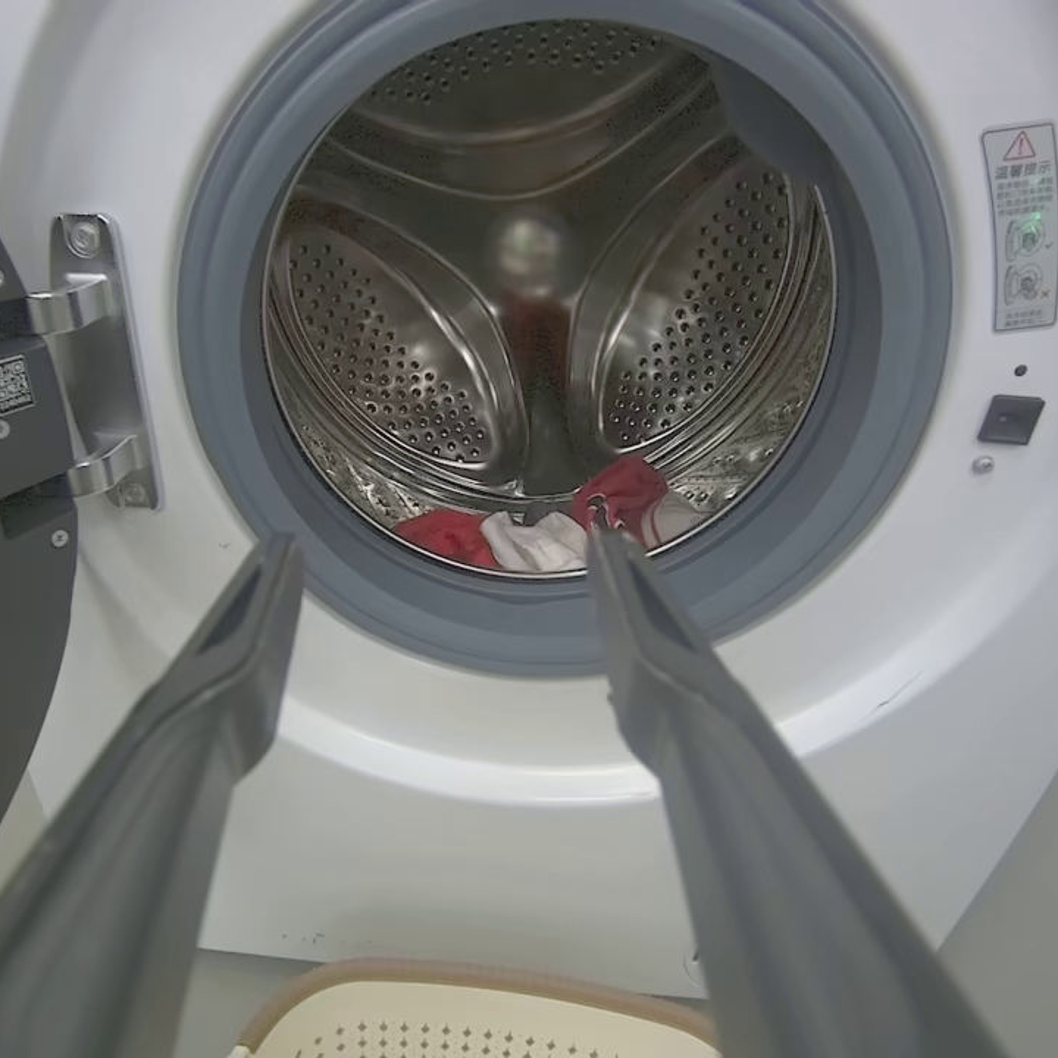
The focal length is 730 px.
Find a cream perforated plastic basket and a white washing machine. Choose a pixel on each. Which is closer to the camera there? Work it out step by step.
Cream perforated plastic basket: pixel (371, 1008), depth ≈ 43.1 cm
White washing machine: pixel (880, 259), depth ≈ 29.2 cm
Compare the depths: 29.2 < 43.1
Closer: white washing machine
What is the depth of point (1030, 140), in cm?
26.6
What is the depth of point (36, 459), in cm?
29.9
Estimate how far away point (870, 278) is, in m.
0.306
